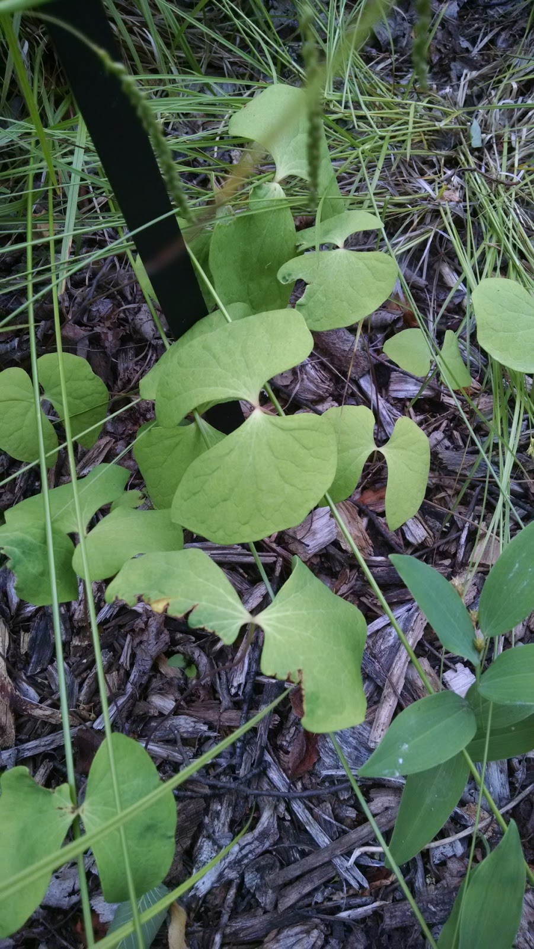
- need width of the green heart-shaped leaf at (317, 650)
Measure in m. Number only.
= 0.051
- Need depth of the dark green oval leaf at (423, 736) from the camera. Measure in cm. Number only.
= 31.1
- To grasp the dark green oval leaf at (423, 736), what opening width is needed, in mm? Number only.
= 29
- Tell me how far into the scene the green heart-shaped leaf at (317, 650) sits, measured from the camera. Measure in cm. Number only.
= 32.1
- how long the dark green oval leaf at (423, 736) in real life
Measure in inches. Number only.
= 2.2
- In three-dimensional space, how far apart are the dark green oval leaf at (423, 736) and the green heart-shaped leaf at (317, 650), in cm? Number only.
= 5.9
